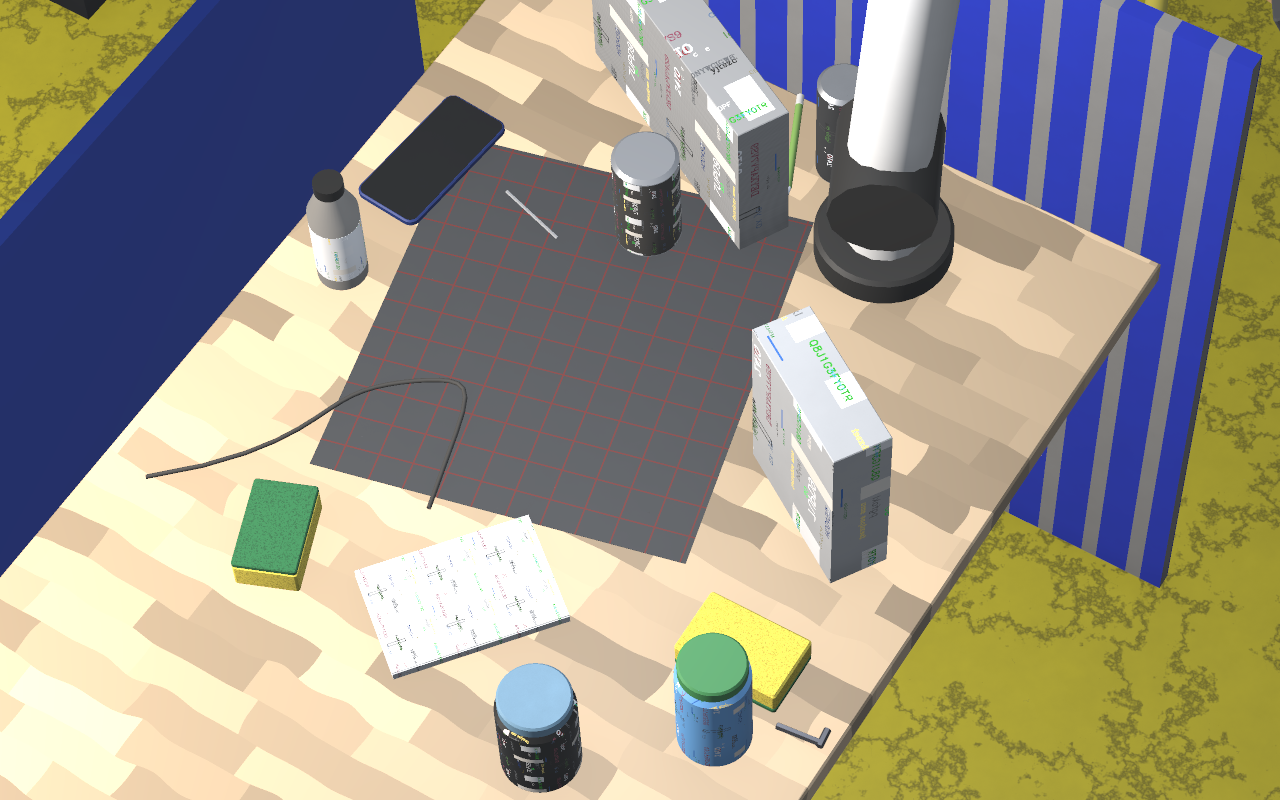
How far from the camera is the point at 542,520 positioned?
3238mm

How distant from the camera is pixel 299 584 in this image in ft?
10.488

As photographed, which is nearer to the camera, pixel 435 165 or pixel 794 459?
pixel 794 459

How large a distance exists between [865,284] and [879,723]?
0.843 meters

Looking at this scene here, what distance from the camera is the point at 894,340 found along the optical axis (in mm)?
3340

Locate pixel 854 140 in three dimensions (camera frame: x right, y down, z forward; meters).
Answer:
(0.200, -0.242, 3.233)

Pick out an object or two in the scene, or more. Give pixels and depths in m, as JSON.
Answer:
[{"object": "hex key", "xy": [805, 736], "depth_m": 3.096}, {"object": "sponge", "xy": [760, 643], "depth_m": 3.124}]

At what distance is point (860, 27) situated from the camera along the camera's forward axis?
3.611m

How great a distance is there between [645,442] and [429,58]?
4.713 feet

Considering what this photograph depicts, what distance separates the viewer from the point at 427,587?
10.467 feet

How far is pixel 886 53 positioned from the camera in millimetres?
3098

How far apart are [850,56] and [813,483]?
2.318 ft

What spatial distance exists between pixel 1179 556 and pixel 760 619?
1.133 metres

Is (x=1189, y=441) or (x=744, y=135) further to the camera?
(x=1189, y=441)

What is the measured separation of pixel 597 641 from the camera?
316.4cm

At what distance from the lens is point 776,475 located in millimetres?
3221

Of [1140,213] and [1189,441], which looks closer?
[1140,213]

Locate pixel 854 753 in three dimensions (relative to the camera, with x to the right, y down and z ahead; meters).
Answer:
(0.248, 0.409, 4.003)
